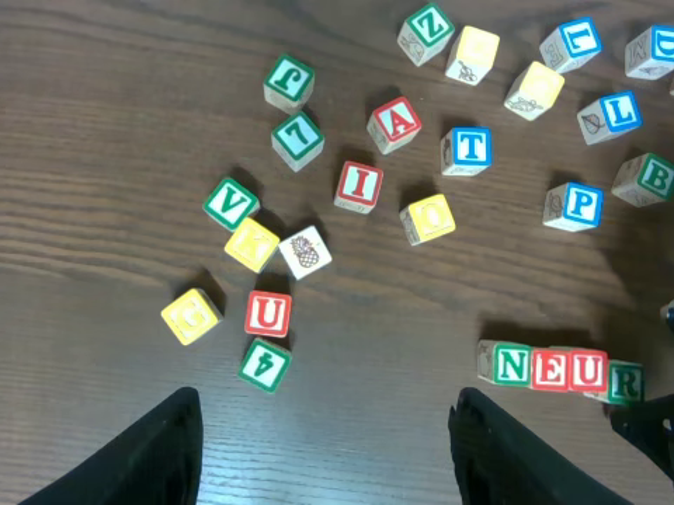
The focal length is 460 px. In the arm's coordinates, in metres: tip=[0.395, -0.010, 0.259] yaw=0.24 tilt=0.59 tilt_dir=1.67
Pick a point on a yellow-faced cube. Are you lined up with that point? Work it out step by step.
Yellow-faced cube: at (253, 243)
Going straight down, the gripper lands at: (289, 338)
Gap right in the image ≈ -0.028 m
Gap up in the image ≈ 0.070 m
Image right, in the arm's axes = (cos(yaw), sin(yaw)) = (cos(0.24), sin(0.24)) = (0.971, 0.238)
Image up, in the arm's axes = (-sin(yaw), cos(yaw)) = (-0.238, 0.971)
Move = gap right * image right + gap up * image up = -0.028 * (0.971, 0.238) + 0.070 * (-0.238, 0.971) = (-0.044, 0.061) m
Goal = tip + move = (0.395, -0.010) + (-0.044, 0.061) = (0.351, 0.051) m
Length of the move = sqrt((-0.044)^2 + 0.061^2) = 0.075 m
Lined up (within 0.02 m)? 0.075 >= 0.02, so no
